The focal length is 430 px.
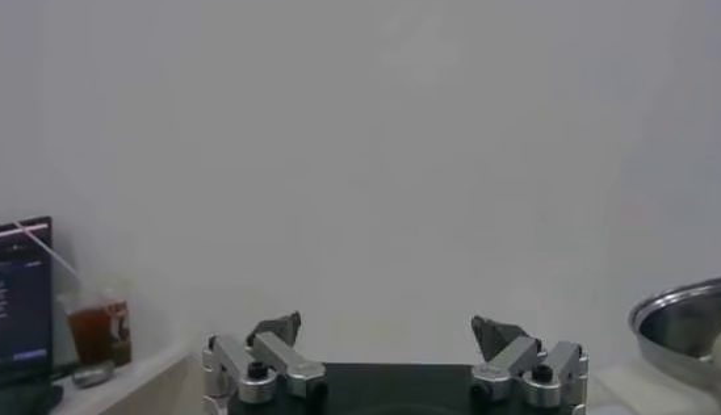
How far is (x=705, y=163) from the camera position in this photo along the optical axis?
632 mm

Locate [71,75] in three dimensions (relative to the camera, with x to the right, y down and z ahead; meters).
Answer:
(-0.499, -0.227, 0.761)

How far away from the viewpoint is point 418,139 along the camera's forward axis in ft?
2.25

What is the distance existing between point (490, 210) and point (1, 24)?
89.7 cm

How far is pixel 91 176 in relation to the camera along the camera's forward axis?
0.76 m

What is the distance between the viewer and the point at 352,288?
69.8 centimetres

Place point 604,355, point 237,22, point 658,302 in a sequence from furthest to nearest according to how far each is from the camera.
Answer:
point 237,22 > point 604,355 > point 658,302

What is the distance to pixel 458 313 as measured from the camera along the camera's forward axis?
0.68 m

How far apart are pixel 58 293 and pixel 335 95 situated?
58.2 centimetres

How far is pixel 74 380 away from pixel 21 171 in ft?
1.37

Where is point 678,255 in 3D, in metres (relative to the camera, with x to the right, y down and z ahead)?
(0.480, 0.072, 0.636)

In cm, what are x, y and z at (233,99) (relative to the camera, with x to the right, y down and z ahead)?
(-21.0, -17.8, 72.4)

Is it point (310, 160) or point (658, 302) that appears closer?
point (658, 302)

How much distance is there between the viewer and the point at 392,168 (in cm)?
69.1

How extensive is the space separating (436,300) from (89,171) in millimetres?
630

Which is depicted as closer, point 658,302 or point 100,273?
point 658,302

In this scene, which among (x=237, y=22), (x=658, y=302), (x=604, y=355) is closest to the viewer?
(x=658, y=302)

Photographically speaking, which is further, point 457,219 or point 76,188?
point 76,188

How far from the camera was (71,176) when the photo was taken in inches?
30.01

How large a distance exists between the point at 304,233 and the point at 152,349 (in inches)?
13.13

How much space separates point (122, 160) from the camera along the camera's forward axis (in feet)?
2.46

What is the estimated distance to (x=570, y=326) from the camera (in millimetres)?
656

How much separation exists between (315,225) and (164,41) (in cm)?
40.1
